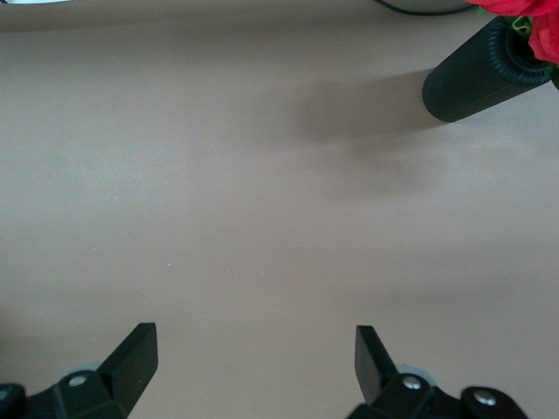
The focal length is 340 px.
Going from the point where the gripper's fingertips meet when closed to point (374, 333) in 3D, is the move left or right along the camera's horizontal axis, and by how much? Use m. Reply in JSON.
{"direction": "right", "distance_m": 0.048}

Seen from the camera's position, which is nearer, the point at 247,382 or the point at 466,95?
the point at 466,95

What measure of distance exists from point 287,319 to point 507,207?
41.7 centimetres

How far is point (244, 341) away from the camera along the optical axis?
0.58 m

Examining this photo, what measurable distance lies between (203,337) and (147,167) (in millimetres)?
306

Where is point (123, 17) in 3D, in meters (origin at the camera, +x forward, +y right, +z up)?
(0.551, -0.261, 0.320)

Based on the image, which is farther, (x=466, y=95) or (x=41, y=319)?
(x=41, y=319)

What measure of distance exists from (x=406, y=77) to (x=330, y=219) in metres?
0.27

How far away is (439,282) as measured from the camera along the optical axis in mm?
572

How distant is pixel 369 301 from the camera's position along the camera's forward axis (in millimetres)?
575

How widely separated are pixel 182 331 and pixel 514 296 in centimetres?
57.4

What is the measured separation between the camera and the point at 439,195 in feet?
1.85

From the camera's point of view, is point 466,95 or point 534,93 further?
point 534,93

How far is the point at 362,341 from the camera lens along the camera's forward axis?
0.13m

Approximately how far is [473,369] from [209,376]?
460 mm

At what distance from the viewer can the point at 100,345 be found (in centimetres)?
58.3

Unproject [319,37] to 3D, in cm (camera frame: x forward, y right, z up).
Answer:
(55.1, 6.2, 28.5)

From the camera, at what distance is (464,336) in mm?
577

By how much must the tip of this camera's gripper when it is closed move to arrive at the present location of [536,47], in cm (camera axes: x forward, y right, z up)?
(12.7, 23.2, 20.1)

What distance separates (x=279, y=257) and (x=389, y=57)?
1.240 feet

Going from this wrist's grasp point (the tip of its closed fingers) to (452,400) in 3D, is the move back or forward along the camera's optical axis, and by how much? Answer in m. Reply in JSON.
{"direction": "back", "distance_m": 0.060}

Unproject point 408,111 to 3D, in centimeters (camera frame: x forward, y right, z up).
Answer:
(55.7, 21.0, 16.5)

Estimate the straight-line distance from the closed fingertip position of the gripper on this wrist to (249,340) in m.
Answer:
0.45

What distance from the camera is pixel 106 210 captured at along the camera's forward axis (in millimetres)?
569

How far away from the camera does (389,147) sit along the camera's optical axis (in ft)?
1.84
